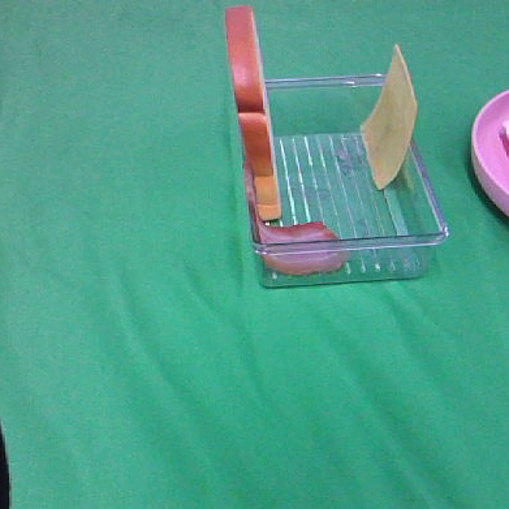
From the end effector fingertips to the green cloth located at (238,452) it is 27 cm.
